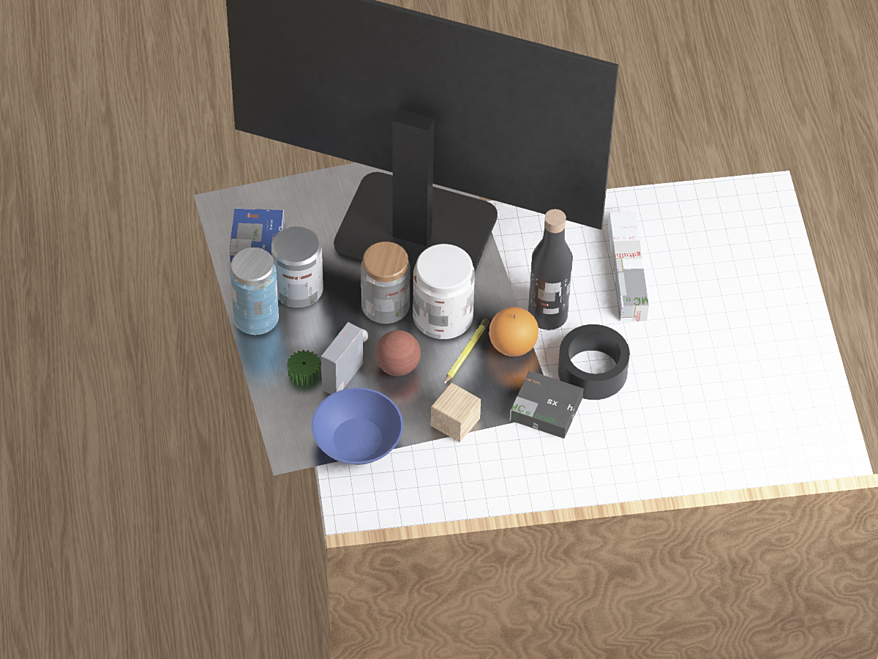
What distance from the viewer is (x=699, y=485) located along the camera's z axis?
3980 millimetres

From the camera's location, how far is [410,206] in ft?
13.626

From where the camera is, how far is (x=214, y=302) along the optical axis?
5.252m

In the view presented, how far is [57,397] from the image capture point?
16.790 feet

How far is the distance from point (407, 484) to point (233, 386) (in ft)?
3.987

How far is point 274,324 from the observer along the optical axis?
162.27 inches

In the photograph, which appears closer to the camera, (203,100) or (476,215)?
(476,215)

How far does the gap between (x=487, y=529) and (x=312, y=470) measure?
1370mm

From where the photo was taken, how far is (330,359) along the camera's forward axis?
3.995 metres

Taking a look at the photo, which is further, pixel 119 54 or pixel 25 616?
pixel 119 54

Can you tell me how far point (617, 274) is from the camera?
13.642ft

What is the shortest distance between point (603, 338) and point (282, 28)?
2.142 feet

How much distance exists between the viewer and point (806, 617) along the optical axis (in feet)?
13.140

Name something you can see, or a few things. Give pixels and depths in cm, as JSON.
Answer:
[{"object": "ball", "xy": [397, 353], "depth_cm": 403.6}, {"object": "jar", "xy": [254, 291], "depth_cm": 403.3}]

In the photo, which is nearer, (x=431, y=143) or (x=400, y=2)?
(x=431, y=143)

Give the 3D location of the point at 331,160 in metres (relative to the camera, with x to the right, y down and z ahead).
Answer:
(-0.210, -0.331, 5.460)

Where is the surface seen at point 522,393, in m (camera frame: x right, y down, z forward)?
(0.121, 0.093, 4.037)

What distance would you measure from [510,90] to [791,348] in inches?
23.49
